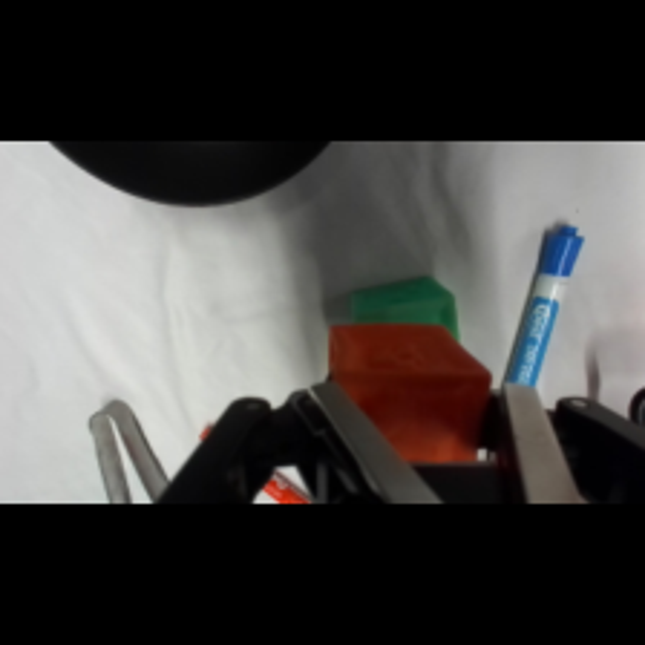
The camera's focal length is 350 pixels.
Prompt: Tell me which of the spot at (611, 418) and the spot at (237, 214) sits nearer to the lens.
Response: the spot at (611, 418)

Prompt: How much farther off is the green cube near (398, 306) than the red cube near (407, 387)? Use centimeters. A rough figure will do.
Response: 8 cm

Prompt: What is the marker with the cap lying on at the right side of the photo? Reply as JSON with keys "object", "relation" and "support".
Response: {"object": "marker", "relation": "on", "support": "white cloth"}

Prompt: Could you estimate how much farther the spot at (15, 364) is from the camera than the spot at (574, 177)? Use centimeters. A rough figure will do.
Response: 5 cm

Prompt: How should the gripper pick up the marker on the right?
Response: Grip it across its narrow barrel

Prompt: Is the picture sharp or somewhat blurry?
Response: Somewhat blurry

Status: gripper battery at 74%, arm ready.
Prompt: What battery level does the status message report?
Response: 74%

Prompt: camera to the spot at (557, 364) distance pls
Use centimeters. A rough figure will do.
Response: 25 cm

